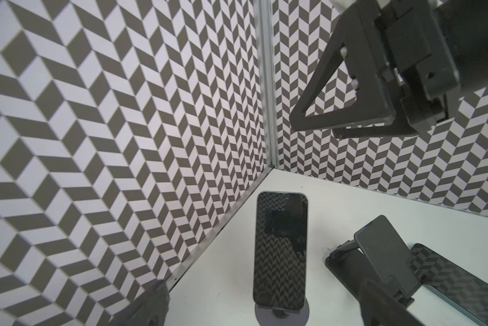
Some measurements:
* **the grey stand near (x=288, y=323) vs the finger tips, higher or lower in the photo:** lower
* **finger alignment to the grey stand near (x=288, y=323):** 4.4 cm right; 23.2 cm down
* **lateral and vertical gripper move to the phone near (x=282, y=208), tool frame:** 3.3 cm right; 6.5 cm down
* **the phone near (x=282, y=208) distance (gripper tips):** 17.3 cm
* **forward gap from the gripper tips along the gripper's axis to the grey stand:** 11.1 cm
